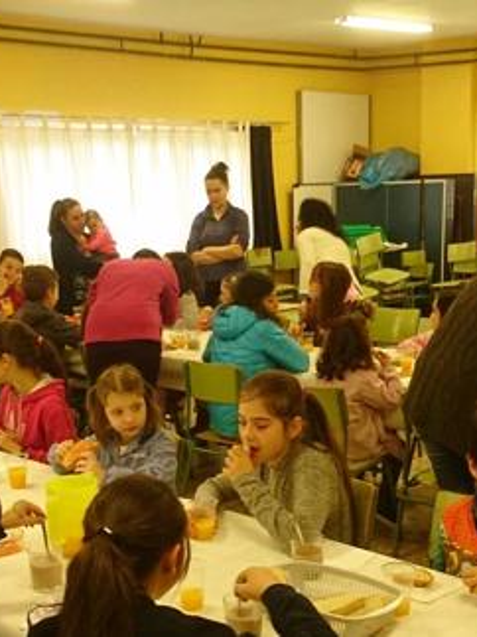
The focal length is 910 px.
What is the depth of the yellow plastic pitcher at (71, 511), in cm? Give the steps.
Edges: (90, 473), (62, 556)
Actual size ≈ 22.4 cm
Size in pixels = √((90 − 62)² + (556 − 473)²) = 88 px
Depth = focal length × actual size / size in pixels = 910 × 22.4 / 88 = 231.6 cm
